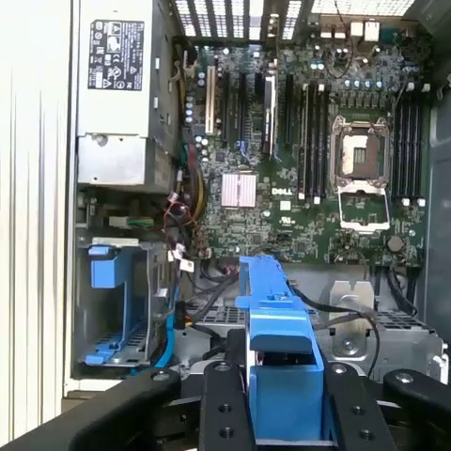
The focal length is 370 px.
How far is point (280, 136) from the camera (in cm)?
49.1
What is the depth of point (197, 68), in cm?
48.7
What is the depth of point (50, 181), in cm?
52.2
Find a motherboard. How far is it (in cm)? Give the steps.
Location: (266, 188)
Edge pixels: (302, 262), (308, 40)
Span in the image = √((308 − 302)² + (262 − 40)²) = 222 px
Physical span ≈ 29.4 cm
Depth = focal length × physical span / span in the image = 370 × 29.4 / 222 = 49.0 cm
